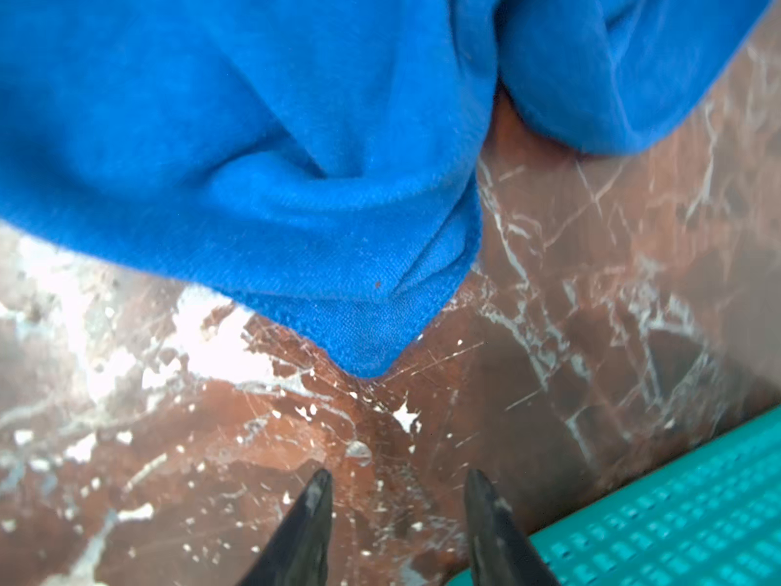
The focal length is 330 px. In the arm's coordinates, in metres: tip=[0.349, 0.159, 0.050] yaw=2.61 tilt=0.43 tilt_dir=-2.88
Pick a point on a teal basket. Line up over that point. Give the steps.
Teal basket: pixel (759, 511)
Going straight down, the gripper lands at: (358, 411)
Gap right in the image ~ 0.169 m
Gap up in the image ~ -0.047 m
Image right, in the arm's axes = (cos(yaw), sin(yaw)) = (cos(2.61), sin(2.61)) = (-0.862, 0.507)
Image up, in the arm's axes = (-sin(yaw), cos(yaw)) = (-0.507, -0.862)
Move = gap right * image right + gap up * image up = 0.169 * (-0.862, 0.507) + (-0.047) * (-0.507, -0.862) = (-0.122, 0.126) m
Goal = tip + move = (0.349, 0.159) + (-0.122, 0.126) = (0.227, 0.285) m
Length of the move = sqrt((-0.122)**2 + 0.126**2) = 0.175 m
Lined up to begin with (within 0.02 m)? 0.175 >= 0.02, so no
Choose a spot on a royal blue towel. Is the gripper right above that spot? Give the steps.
Royal blue towel: pixel (245, 147)
Going straight down, the gripper lands at: (358, 411)
Gap right in the image ~ -0.036 m
Gap up in the image ~ 0.090 m
Image right, in the arm's axes = (cos(yaw), sin(yaw)) = (cos(2.61), sin(2.61)) = (-0.862, 0.507)
Image up, in the arm's axes = (-sin(yaw), cos(yaw)) = (-0.507, -0.862)
Move = gap right * image right + gap up * image up = -0.036 * (-0.862, 0.507) + 0.090 * (-0.507, -0.862) = (-0.015, -0.096) m
Goal = tip + move = (0.349, 0.159) + (-0.015, -0.096) = (0.334, 0.063) m
Length of the move = sqrt((-0.015)**2 + (-0.096)**2) = 0.097 m
Lined up (within 0.02 m)? 0.097 >= 0.02, so no
